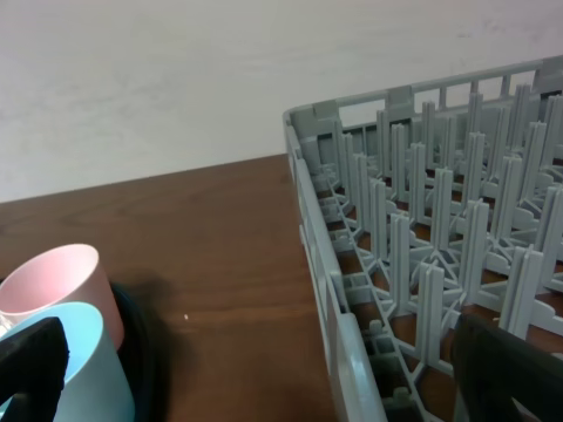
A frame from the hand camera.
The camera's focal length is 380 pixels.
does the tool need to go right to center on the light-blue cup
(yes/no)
no
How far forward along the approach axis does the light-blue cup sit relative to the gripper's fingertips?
7.5 cm
